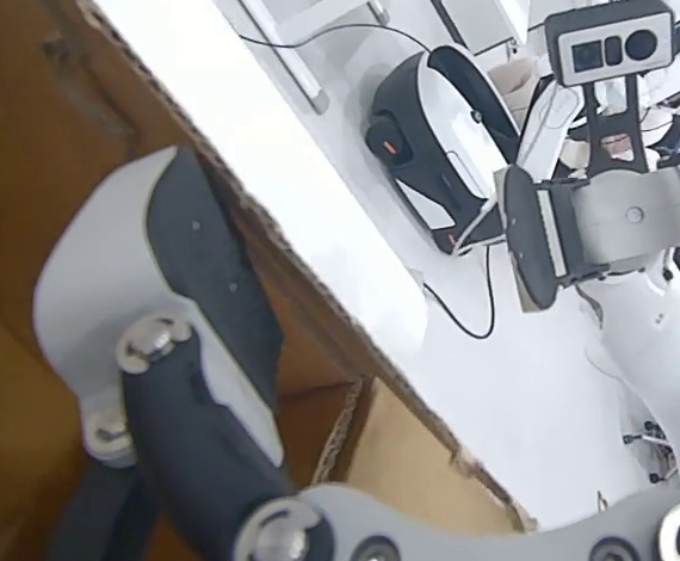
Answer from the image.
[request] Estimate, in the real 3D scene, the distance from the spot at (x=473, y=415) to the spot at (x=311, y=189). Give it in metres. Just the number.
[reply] 1.65
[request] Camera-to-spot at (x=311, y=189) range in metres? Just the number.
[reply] 0.56
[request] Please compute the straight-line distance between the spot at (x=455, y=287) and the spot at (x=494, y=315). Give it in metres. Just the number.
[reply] 0.32
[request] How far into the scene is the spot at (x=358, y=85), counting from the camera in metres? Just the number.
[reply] 1.99
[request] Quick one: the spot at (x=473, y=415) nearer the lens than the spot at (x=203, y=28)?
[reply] No.
